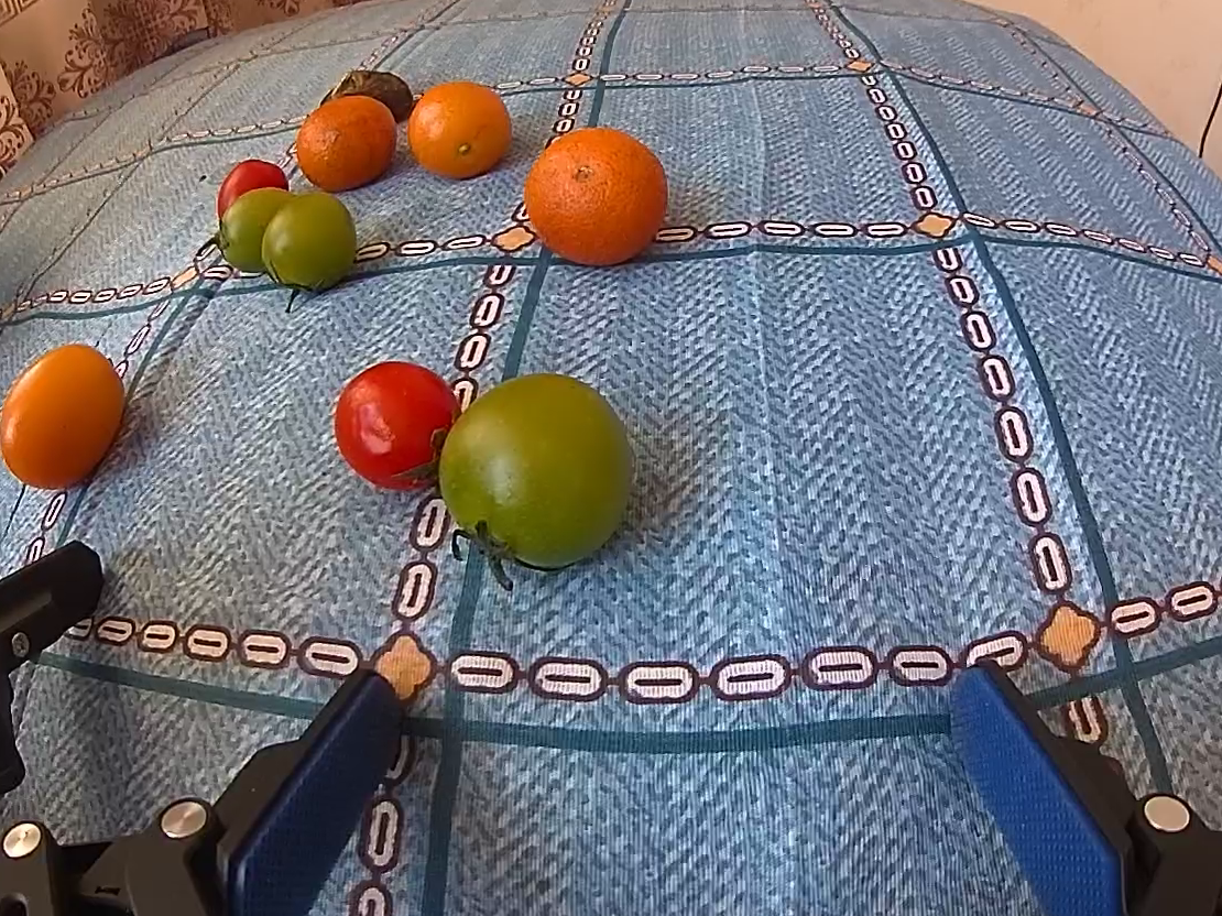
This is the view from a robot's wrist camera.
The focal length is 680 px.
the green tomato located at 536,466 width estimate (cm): 3.4
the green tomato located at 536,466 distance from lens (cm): 10.7
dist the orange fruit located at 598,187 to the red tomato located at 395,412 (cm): 7.8
